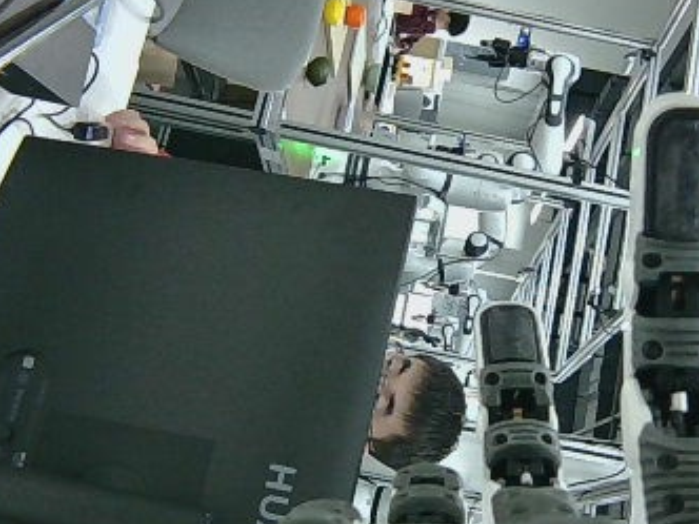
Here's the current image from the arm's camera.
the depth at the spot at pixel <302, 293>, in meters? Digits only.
0.714
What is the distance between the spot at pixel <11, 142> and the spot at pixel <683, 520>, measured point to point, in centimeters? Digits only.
94.5
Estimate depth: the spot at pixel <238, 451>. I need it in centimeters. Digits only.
68.3
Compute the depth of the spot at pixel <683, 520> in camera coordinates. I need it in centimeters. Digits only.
17.4
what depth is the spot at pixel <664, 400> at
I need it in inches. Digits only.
7.2
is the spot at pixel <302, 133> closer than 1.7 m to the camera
nope
